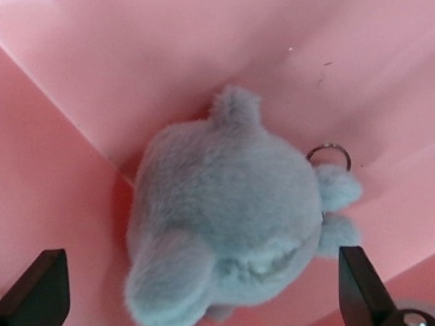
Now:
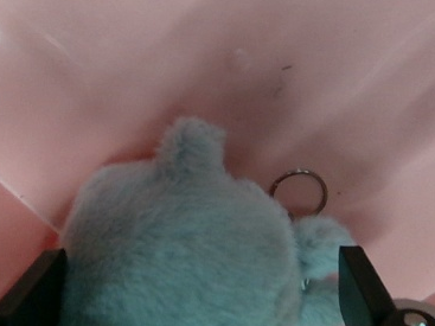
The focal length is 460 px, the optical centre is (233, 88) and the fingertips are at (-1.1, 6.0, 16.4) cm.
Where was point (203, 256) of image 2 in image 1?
[256, 179]
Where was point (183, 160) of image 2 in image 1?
[233, 115]
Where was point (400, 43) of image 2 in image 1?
[415, 47]
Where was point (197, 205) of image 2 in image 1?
[248, 145]
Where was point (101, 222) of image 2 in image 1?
[177, 158]
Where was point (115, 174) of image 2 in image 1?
[182, 128]
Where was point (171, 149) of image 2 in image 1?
[224, 108]
